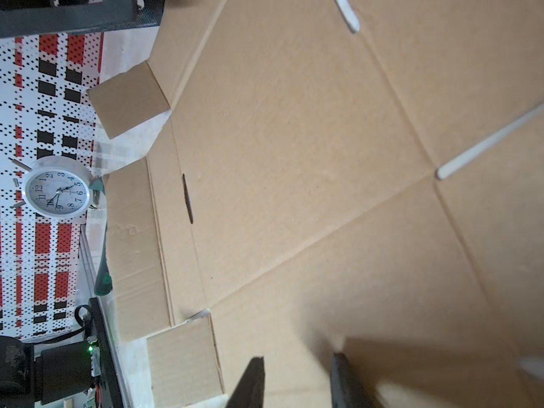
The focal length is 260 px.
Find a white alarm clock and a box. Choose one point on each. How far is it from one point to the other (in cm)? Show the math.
White alarm clock: pixel (56, 179), depth ≈ 39.4 cm
Box: pixel (283, 216), depth ≈ 11.9 cm
Offset in the image plane ≈ 36.3 cm
Depth offset = 39.4 − 11.9 = 27.5 cm
Total distance = √(offset in the image plane² + depth offset²) = √(36.3² + 27.5²) = 45.5 cm
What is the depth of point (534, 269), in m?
0.061
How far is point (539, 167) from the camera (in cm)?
6.1
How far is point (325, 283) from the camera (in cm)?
10.3
